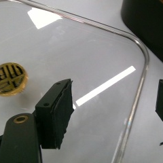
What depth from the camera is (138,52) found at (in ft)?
0.623

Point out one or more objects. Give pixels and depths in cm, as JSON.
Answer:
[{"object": "round gold sticker", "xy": [7, 79], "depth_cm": 14.7}]

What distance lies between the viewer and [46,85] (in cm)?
18.0

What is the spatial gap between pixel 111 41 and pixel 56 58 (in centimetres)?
7.8

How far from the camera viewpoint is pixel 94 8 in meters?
0.229

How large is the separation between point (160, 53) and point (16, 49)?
184 mm

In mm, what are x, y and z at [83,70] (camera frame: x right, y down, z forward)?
(3, -14, 185)

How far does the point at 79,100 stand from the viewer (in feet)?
0.556

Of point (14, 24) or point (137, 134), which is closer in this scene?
point (137, 134)

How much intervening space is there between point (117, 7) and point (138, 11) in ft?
0.220

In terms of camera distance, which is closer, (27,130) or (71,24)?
(27,130)

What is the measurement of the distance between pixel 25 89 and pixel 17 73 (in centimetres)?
3.6

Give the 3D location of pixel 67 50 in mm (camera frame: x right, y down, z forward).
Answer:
(-18, -41, 198)

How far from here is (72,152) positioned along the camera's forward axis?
0.148 meters

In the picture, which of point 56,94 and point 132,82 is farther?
point 132,82

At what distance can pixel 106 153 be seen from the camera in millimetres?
144

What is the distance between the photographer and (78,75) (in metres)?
0.182

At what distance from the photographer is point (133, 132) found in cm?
15.0
